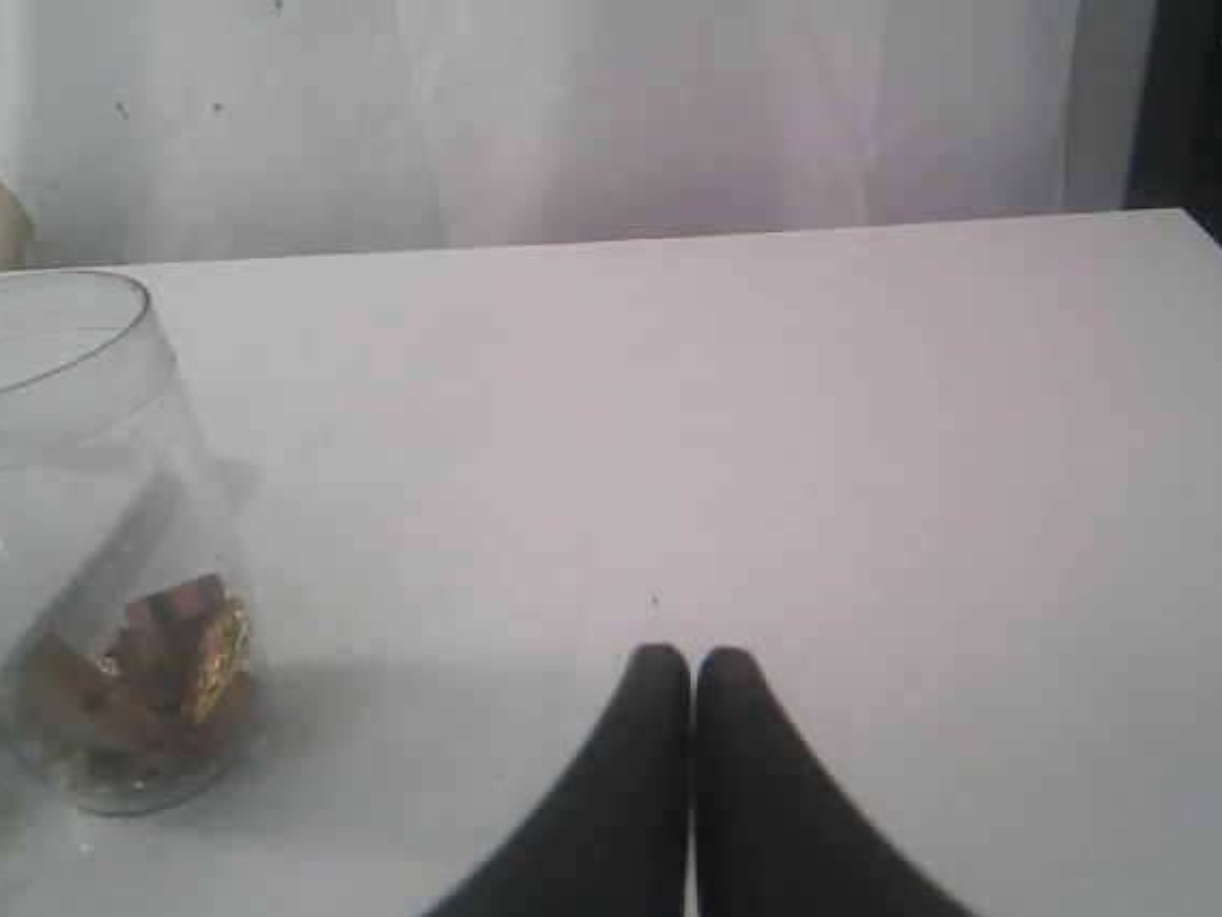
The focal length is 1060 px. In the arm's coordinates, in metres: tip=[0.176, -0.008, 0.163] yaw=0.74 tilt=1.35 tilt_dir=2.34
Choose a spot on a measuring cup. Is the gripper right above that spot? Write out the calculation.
Measuring cup: at (112, 582)
Going straight down, the gripper lands: below the picture
Offset right in the picture ≈ -0.141 m
Offset up in the picture ≈ 0.117 m
Picture right, in the arm's axes = (cos(yaw), sin(yaw)) = (cos(0.74), sin(0.74)) = (0.738, 0.674)
Picture up, in the arm's axes = (-sin(yaw), cos(yaw)) = (-0.674, 0.738)
Move = offset right × picture right + offset up × picture up = -0.141 × (0.738, 0.674) + 0.117 × (-0.674, 0.738) = (-0.183, -0.009) m
Target = tip + move = (0.176, -0.008) + (-0.183, -0.009) = (-0.007, -0.017) m
Distance to move = √((-0.183)² + (-0.009)²) = 0.183 m
Lined up (within 0.02 m)? 0.183 ≥ 0.02, so no
